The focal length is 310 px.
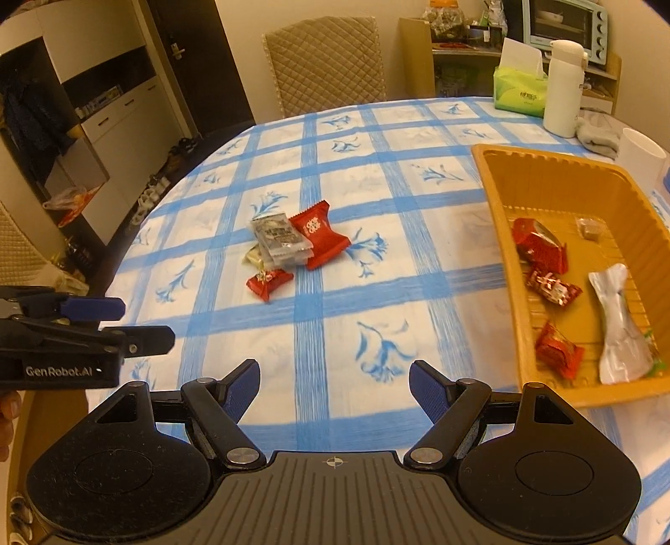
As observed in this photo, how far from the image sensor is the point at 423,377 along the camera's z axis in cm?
11.3

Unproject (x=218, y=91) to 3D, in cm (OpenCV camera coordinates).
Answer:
(-111.3, -191.4, 243.3)

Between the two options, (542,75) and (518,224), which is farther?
(542,75)

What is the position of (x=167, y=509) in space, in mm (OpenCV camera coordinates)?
(-28, 37, 38)

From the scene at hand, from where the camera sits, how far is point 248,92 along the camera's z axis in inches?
47.44

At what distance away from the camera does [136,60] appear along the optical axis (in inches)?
72.20

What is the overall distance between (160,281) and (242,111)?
9.569ft

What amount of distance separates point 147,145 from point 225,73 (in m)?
0.997

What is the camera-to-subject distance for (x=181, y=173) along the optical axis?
2.304 meters

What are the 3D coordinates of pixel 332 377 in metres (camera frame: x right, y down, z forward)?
(-0.001, 0.067, 0.233)

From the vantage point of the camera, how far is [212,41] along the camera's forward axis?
2.029 meters

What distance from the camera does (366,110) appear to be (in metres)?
0.553

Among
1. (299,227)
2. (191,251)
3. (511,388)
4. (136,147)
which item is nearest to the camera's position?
(511,388)

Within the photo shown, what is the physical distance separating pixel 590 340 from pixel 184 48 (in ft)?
11.118

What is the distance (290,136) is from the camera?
53.1 centimetres

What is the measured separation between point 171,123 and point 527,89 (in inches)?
119.81

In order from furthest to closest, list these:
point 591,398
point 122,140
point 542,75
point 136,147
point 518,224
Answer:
point 136,147 → point 122,140 → point 542,75 → point 518,224 → point 591,398

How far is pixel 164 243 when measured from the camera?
39.5cm

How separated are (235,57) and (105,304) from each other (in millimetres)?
1387

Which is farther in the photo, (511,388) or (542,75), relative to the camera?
(542,75)

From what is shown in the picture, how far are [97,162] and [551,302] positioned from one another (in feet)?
7.873

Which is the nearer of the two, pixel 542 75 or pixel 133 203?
pixel 542 75

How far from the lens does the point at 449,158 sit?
15.51 inches
